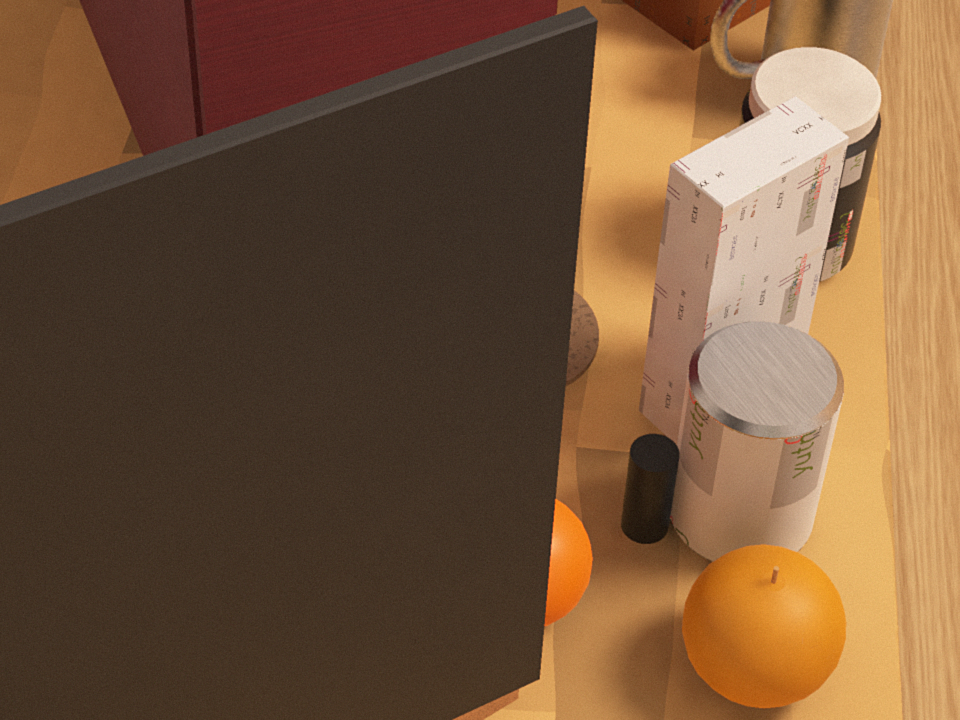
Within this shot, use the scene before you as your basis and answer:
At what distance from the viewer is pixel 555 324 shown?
0.748m

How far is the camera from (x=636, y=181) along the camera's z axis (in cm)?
127.8

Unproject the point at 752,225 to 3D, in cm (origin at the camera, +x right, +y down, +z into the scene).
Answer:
(12.9, -6.4, 103.5)

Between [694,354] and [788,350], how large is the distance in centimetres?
4.5

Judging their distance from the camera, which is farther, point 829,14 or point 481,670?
point 829,14

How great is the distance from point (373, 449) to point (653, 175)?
57.3 centimetres

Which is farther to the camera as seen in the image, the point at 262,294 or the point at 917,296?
the point at 917,296

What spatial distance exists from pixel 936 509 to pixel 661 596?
1198 millimetres

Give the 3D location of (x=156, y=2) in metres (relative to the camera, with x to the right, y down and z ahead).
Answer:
(-0.163, -0.180, 1.096)

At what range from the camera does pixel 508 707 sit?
3.387 feet

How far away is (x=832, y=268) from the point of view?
1216mm

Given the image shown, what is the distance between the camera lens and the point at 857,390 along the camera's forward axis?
1173mm

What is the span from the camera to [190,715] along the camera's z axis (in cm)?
79.8

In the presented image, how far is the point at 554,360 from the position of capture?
0.762m

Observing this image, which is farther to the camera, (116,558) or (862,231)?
(862,231)

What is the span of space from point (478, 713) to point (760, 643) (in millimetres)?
137

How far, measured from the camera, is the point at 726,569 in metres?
1.010
